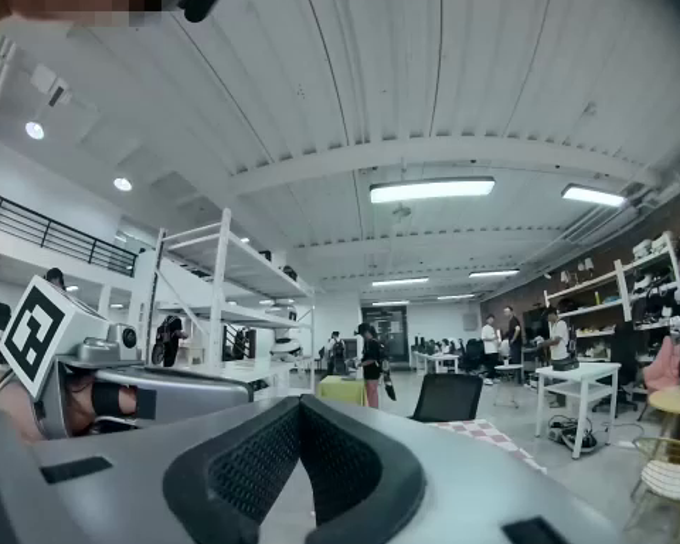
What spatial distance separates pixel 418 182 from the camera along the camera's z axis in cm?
187.4

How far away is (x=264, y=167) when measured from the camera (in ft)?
6.344

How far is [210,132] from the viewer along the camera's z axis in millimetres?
1464

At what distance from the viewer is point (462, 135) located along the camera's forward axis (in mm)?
1720

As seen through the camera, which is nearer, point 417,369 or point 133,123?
point 133,123

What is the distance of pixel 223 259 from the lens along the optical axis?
1.057 meters

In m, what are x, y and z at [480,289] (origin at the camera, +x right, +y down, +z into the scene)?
(4.133, 0.448, 5.886)

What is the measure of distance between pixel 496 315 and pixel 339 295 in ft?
14.542

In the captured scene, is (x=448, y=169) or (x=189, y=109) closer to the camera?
(x=189, y=109)

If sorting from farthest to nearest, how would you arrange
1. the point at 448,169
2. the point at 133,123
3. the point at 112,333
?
1. the point at 448,169
2. the point at 133,123
3. the point at 112,333

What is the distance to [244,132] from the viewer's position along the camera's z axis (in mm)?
1554

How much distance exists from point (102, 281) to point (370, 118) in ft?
23.500

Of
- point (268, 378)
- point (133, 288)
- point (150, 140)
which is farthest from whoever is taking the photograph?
point (133, 288)

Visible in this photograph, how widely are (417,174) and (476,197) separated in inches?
40.22

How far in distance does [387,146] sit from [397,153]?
108 millimetres

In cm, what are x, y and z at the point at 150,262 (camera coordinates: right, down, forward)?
(-572.2, -40.4, 502.5)

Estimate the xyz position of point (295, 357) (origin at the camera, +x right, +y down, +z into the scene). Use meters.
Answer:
(-0.445, 0.888, 2.067)

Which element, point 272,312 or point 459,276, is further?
point 459,276

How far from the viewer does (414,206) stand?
2.821 m

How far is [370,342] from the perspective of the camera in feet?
10.553

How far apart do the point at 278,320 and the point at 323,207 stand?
1.631 metres

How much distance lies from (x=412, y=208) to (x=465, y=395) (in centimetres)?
233.4

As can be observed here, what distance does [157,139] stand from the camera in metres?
1.238
